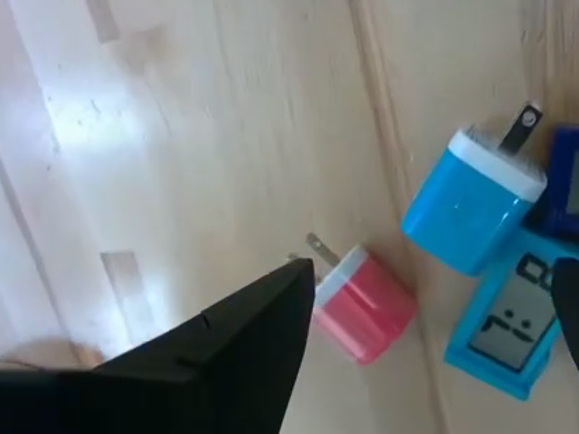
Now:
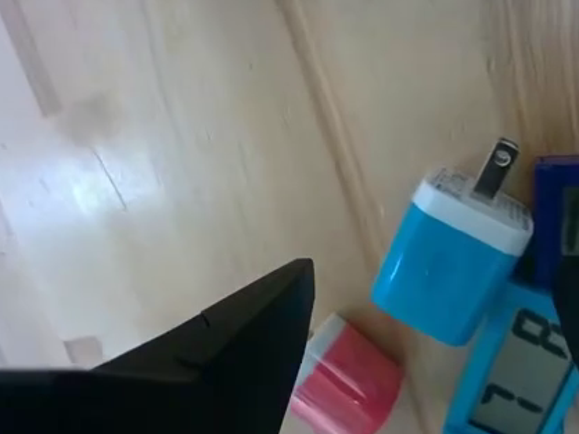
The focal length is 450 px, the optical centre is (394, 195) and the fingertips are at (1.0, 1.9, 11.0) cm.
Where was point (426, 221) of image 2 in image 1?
[458, 165]
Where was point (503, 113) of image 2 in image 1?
[531, 79]
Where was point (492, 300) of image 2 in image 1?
[504, 240]
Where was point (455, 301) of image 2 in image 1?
[474, 237]
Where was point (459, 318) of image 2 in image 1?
[474, 252]
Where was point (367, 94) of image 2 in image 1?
[412, 52]
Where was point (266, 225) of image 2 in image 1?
[303, 164]
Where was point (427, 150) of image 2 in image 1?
[461, 107]
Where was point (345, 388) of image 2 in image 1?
[365, 306]
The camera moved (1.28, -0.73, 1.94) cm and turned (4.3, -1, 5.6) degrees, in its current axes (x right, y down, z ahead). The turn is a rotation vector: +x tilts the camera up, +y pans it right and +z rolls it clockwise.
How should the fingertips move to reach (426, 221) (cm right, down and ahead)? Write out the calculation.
In image 1: (458, 165)
Lens distortion: small
With the camera's turn undone = (458, 165) rotated by (-4.3, 1, -5.6) degrees = (464, 192)
Parallax in x = 464 - 426 = 38 px
Pixels from centre = 464 - 394 = 70 px
Depth = (focal length * move right - pixels from centre * move ahead) / parallax = (450 * 1.28 - 70 * 1.94) / 38 = (576 - 135.8) / 38 = 440.2 / 38 = 11.6 cm
Right of the camera = (x - centre x) * depth / focal length = (426 - 394) * 11.6 / 450 = 0.8 cm
Down from the camera = (y - centre y) * depth / focal length = (221 - 195) * 11.6 / 450 = 0.7 cm
From the fingertips = (right, down, depth) - fingertips = (0.8, 0.7, 11.6) - (1.0, 1.9, 11.0) = (-0.2, -1.2, 0.6) cm
Between the fingers? maybe
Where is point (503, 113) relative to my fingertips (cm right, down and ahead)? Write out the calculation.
In image 1: (531, 79)
Lens distortion: small
With the camera's turn undone = (531, 79) rotated by (-4.3, 1, -5.6) degrees = (527, 101)
Parallax in x = 527 - 503 = 24 px
Pixels from centre = 527 - 394 = 133 px
Depth = (focal length * move right - pixels from centre * move ahead) / parallax = (450 * 1.28 - 133 * 1.94) / 24 = (576 - 258.02) / 24 = 317.98 / 24 = 13.2 cm
Right of the camera = (x - centre x) * depth / focal length = (503 - 394) * 13.2 / 450 = 3.2 cm
Down from the camera = (y - centre y) * depth / focal length = (113 - 195) * 13.2 / 450 = -2.4 cm
From the fingertips = (right, down, depth) - fingertips = (3.2, -2.4, 13.2) - (1.0, 1.9, 11.0) = (2.2, -4.3, 2.2) cm
Between the fingers? no
